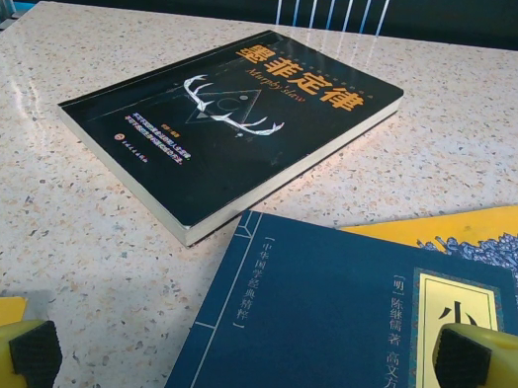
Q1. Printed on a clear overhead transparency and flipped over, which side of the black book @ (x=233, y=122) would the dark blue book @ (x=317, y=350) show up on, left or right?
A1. Left.

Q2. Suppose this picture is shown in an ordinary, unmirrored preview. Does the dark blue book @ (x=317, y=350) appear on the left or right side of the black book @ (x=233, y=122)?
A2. Right.

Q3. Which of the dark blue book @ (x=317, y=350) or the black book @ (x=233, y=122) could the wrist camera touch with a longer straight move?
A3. The black book.

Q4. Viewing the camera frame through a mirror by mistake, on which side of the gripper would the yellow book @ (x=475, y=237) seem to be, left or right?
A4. Left.

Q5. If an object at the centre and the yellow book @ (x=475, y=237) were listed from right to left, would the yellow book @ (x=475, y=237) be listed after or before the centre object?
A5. Before.

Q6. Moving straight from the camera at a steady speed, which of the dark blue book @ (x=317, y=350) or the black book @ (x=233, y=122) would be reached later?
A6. The black book.

